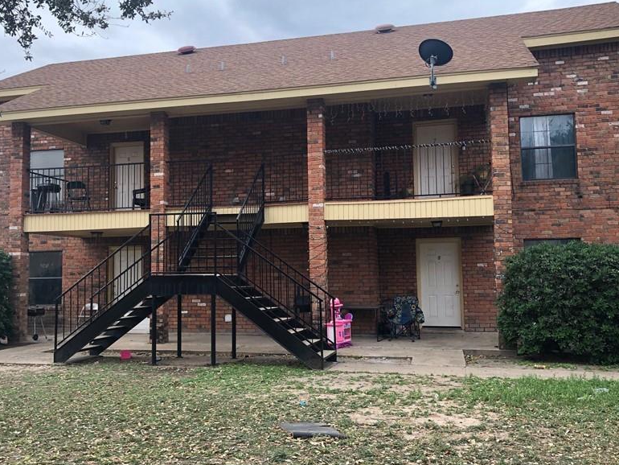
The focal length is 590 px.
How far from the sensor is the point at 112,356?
10996 mm

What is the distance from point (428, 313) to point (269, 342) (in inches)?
155

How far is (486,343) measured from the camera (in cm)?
1197

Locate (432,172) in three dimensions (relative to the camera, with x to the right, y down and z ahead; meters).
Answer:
(2.86, -1.40, 13.86)

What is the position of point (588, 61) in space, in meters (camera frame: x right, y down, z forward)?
(6.03, -3.71, 13.12)

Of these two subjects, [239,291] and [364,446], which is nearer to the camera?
[364,446]

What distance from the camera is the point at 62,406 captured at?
22.2ft

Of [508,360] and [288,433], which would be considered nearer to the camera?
[288,433]

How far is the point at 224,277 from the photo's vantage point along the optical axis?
9690 millimetres

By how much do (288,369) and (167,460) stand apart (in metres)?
4.51

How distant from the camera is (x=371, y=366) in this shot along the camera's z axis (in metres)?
9.65

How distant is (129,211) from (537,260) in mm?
8284

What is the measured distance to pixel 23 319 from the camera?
12880 mm

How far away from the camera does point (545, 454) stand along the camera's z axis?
16.6 feet

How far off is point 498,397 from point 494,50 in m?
7.80

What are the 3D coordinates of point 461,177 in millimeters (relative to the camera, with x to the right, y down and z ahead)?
(3398, -1244, 13462)

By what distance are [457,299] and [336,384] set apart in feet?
22.2

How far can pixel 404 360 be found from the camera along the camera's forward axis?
403 inches

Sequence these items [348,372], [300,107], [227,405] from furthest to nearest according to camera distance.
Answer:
[300,107]
[348,372]
[227,405]

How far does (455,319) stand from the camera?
1407 centimetres

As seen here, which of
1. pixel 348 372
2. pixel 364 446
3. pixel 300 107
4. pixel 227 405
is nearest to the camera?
pixel 364 446

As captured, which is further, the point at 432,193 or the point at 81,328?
the point at 432,193

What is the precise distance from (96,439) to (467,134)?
430 inches
